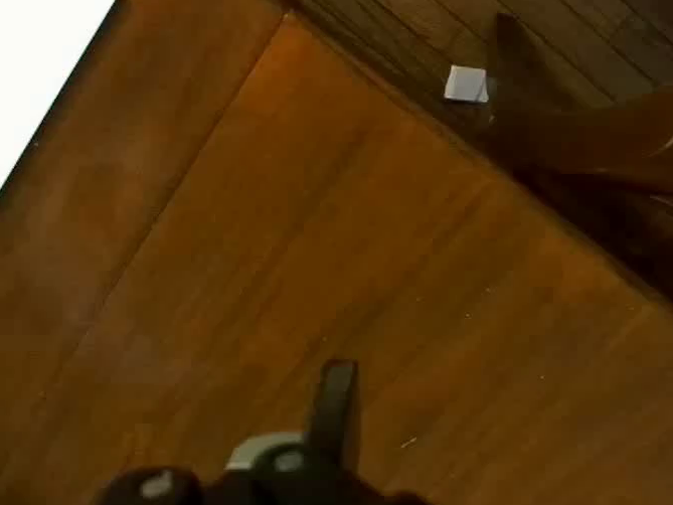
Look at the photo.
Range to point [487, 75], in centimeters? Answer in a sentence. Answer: Looking through the camera, point [487, 75] is about 102.6 cm away.
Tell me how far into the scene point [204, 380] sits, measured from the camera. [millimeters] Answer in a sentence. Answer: The distance between the lens and point [204, 380] is 500 mm.
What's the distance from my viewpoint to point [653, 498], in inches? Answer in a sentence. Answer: Relative to the camera, point [653, 498] sits at a depth of 19.3 in.
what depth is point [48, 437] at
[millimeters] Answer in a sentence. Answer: From where the picture was taken, point [48, 437] is about 539 mm away.
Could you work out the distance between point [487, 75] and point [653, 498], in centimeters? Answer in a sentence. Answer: Between point [487, 75] and point [653, 498], the distance is 68.0 cm.
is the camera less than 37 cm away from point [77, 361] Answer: No.
